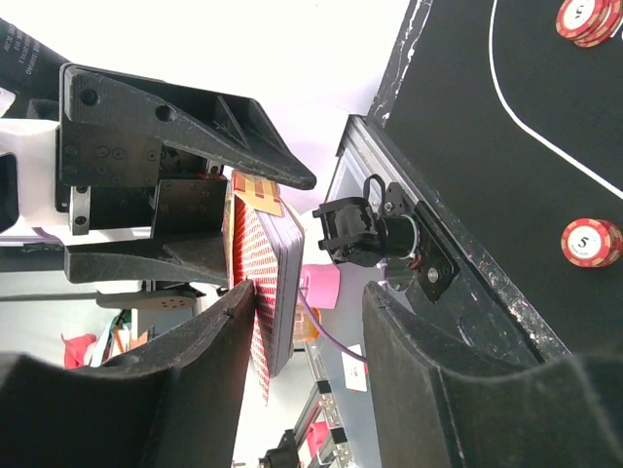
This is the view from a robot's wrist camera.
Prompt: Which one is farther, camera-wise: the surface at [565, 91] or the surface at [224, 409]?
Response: The surface at [565, 91] is further away.

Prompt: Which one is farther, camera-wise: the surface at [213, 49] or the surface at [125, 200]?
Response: The surface at [213, 49] is further away.

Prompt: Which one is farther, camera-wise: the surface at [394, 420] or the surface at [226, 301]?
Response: The surface at [226, 301] is further away.

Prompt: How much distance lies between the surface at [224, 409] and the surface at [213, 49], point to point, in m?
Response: approx 0.638 metres

